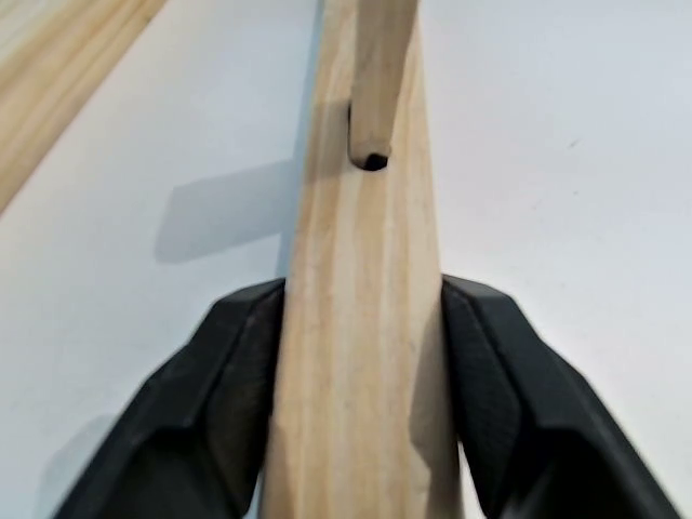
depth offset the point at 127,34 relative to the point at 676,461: 7cm
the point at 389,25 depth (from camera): 7cm
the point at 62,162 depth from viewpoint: 12cm
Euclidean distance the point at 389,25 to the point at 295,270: 6cm
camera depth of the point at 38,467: 8cm
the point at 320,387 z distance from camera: 7cm
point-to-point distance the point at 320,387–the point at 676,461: 9cm
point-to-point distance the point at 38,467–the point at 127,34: 17cm
